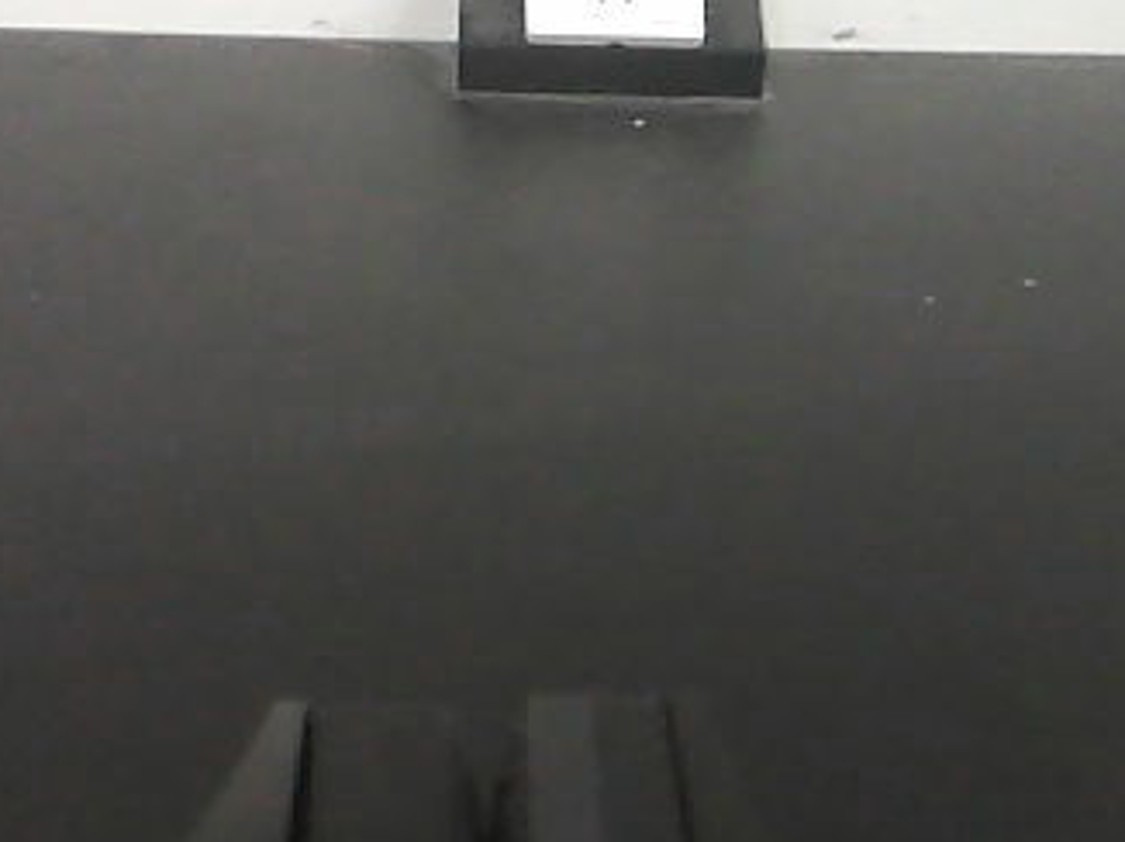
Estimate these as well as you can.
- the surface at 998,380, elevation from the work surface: 0.0 cm
